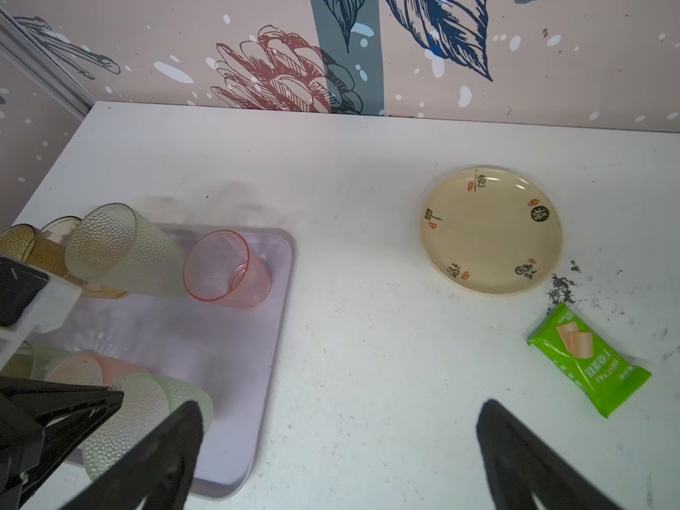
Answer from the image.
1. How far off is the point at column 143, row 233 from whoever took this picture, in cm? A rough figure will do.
29 cm
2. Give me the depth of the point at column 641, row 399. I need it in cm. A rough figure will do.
26 cm
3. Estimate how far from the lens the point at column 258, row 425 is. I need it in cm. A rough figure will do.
30 cm
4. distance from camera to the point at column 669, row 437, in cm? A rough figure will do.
25 cm
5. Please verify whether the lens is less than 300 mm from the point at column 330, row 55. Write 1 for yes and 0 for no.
0
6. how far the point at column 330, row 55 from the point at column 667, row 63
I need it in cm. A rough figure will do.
38 cm
